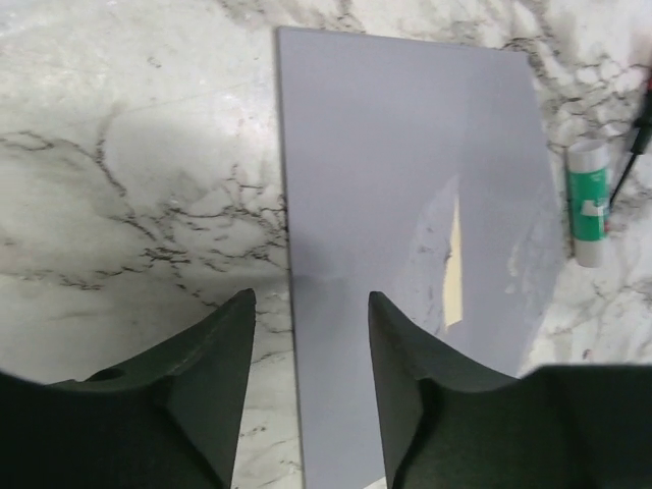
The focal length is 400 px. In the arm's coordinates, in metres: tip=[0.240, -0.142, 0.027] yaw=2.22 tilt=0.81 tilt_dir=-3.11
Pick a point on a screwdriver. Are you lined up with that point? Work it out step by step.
Screwdriver: at (637, 143)
Spot straight below the gripper: (291, 287)
Offset right in the image ≈ 0.255 m
Offset up in the image ≈ 0.059 m
Image right, in the arm's axes = (cos(yaw), sin(yaw)) = (cos(2.22), sin(2.22)) = (-0.605, 0.797)
Image up, in the arm's axes = (-sin(yaw), cos(yaw)) = (-0.797, -0.605)
Move = offset right × image right + offset up × image up = 0.255 × (-0.605, 0.797) + 0.059 × (-0.797, -0.605) = (-0.201, 0.168) m
New position = tip + move = (0.240, -0.142) + (-0.201, 0.168) = (0.039, 0.026) m
Length of the move = √((-0.201)² + 0.168²) = 0.262 m
Lined up (within 0.02 m)? 0.262 ≥ 0.02, so no
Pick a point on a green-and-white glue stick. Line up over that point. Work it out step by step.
Green-and-white glue stick: at (587, 155)
Spot straight below the gripper: (291, 287)
Offset right in the image ≈ 0.181 m
Offset up in the image ≈ 0.051 m
Image right, in the arm's axes = (cos(yaw), sin(yaw)) = (cos(2.22), sin(2.22)) = (-0.605, 0.797)
Image up, in the arm's axes = (-sin(yaw), cos(yaw)) = (-0.797, -0.605)
Move = offset right × image right + offset up × image up = 0.181 × (-0.605, 0.797) + 0.051 × (-0.797, -0.605) = (-0.150, 0.113) m
New position = tip + move = (0.240, -0.142) + (-0.150, 0.113) = (0.090, -0.029) m
Length of the move = √((-0.150)² + 0.113²) = 0.188 m
Lined up before the move (within 0.02 m)? 0.188 ≥ 0.02, so no
